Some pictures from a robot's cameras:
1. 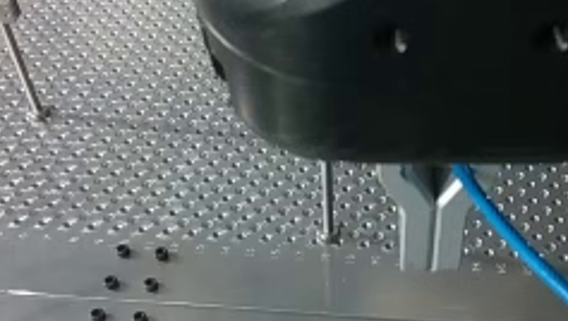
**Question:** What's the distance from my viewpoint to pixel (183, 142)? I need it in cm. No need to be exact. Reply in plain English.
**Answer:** In camera coordinates, pixel (183, 142) has a depth of 68 centimeters.

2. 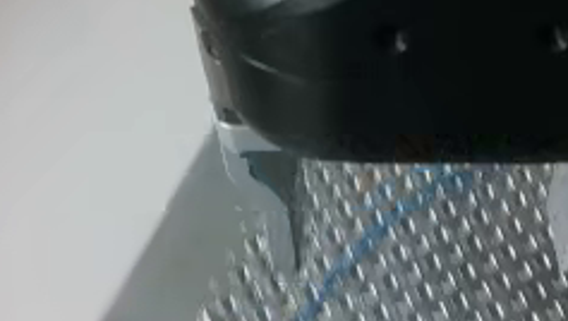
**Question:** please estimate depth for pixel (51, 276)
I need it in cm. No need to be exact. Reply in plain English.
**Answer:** Pixel (51, 276) is at a depth of 43 centimeters.

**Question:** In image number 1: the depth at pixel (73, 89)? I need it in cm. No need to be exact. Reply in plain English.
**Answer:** The depth of pixel (73, 89) is 74 centimeters.

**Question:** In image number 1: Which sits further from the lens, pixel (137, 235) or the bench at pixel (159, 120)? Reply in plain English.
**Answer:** Of the two, the bench at pixel (159, 120) and pixel (137, 235), the farther is the bench at pixel (159, 120).

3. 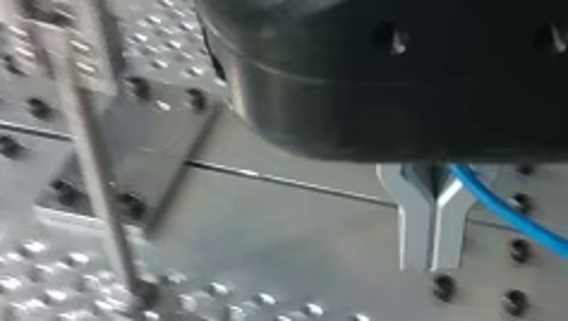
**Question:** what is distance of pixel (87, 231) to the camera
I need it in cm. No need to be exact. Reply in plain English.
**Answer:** The depth at pixel (87, 231) is 33 centimeters.

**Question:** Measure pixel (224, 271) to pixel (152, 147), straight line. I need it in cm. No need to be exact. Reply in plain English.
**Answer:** The distance of pixel (224, 271) from pixel (152, 147) is about 8 centimeters.

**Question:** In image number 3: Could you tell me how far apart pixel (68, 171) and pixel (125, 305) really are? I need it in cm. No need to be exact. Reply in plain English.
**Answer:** The distance of pixel (68, 171) from pixel (125, 305) is about 8 centimeters.

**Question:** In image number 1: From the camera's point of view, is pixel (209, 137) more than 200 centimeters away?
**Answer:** no

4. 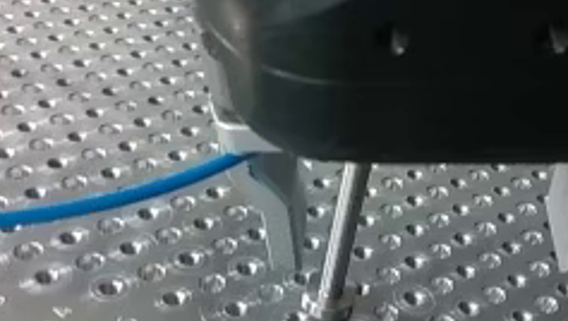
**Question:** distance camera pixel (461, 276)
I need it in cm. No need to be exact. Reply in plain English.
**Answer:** In camera coordinates, pixel (461, 276) has a depth of 27 centimeters.

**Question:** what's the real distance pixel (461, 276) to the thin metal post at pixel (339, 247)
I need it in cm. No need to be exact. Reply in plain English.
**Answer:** Pixel (461, 276) and the thin metal post at pixel (339, 247) sit about 6 centimeters from each other.

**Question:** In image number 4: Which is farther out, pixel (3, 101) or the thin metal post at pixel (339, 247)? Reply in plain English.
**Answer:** Seen from the camera, of pixel (3, 101) and the thin metal post at pixel (339, 247) the further one is pixel (3, 101).

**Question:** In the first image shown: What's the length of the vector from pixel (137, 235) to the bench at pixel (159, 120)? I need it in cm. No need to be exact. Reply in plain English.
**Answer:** The segment joining pixel (137, 235) and the bench at pixel (159, 120) has a length of 14 centimeters.

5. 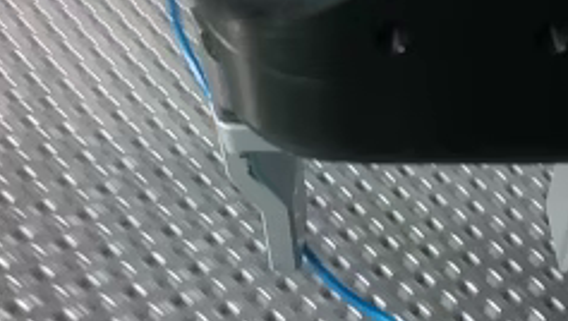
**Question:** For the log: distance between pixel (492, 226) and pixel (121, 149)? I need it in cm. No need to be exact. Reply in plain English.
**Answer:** The distance of pixel (492, 226) from pixel (121, 149) is about 20 centimeters.

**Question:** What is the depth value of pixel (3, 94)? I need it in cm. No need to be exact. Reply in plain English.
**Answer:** The distance between the lens and pixel (3, 94) is 43 centimeters.

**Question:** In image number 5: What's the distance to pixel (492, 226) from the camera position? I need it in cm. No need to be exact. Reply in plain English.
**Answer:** Pixel (492, 226) has a depth from the camera of 36 centimeters.

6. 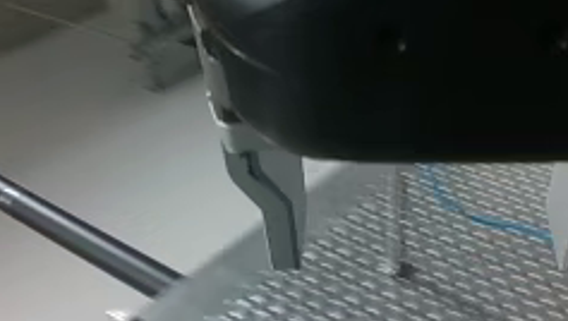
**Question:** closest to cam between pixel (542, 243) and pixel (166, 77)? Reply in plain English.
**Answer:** Checking pixel (542, 243) against pixel (166, 77), the one with less depth is pixel (542, 243).

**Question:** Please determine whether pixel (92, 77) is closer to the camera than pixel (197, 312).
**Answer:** no

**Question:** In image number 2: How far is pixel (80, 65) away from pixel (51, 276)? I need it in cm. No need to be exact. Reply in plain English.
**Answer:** Taking depth into account, pixel (80, 65) and pixel (51, 276) are 18 centimeters apart.

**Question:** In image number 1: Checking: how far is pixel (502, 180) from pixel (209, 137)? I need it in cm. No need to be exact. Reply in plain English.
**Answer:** Measured point to point, pixel (502, 180) and pixel (209, 137) are 27 centimeters apart.

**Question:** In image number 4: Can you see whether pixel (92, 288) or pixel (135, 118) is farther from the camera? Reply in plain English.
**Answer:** Looking at pixel (92, 288) and pixel (135, 118), the one further back is pixel (135, 118).

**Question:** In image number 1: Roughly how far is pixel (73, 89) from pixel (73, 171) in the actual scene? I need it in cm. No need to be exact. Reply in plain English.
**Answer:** A string stretched from pixel (73, 89) to pixel (73, 171) would measure 11 centimeters.

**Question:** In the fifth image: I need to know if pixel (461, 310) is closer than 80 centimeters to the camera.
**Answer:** yes

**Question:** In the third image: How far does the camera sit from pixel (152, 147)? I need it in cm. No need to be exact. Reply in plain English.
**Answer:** The distance from the camera to pixel (152, 147) is 36 centimeters.

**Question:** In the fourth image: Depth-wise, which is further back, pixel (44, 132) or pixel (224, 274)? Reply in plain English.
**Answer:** Between pixel (44, 132) and pixel (224, 274), the one lying at greater depth is pixel (44, 132).

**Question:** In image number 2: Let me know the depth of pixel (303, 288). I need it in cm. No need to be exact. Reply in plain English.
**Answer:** The distance from the camera to pixel (303, 288) is 40 centimeters.

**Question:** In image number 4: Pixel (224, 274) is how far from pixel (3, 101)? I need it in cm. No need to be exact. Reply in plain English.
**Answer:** The estimated distance from pixel (224, 274) to pixel (3, 101) is 14 centimeters.

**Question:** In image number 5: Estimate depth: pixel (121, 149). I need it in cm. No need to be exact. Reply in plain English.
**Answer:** The camera's distance to pixel (121, 149) comes out to 40 centimeters.

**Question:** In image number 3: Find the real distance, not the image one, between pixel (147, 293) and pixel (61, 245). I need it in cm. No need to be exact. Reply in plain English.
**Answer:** The real-world distance between pixel (147, 293) and pixel (61, 245) is approximately 5 centimeters.

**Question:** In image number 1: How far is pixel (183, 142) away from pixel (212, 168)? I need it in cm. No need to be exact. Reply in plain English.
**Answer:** Measured in 3D, the distance from pixel (183, 142) to pixel (212, 168) is 4 centimeters.

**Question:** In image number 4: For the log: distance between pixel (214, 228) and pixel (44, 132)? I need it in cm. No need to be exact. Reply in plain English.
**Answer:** Between pixel (214, 228) and pixel (44, 132), the distance is 9 centimeters.

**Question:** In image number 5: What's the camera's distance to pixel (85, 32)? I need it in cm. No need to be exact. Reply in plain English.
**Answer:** Along the camera's viewing axis, pixel (85, 32) is 49 centimeters out.

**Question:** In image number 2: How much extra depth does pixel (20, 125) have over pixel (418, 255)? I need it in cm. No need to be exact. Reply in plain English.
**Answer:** Seen from the camera, pixel (20, 125) lies further off than pixel (418, 255) by about 10 centimeters.

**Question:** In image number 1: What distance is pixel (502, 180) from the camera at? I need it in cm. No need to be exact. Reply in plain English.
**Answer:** From where the picture was taken, pixel (502, 180) is about 62 centimeters away.

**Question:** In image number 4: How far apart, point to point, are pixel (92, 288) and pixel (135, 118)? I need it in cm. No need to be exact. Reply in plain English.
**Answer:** Pixel (135, 118) lies at a distance from pixel (92, 288) of about 11 centimeters.

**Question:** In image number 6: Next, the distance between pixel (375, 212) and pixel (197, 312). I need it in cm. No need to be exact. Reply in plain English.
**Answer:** In the real scene, pixel (375, 212) and pixel (197, 312) are separated by 18 centimeters, point to point.

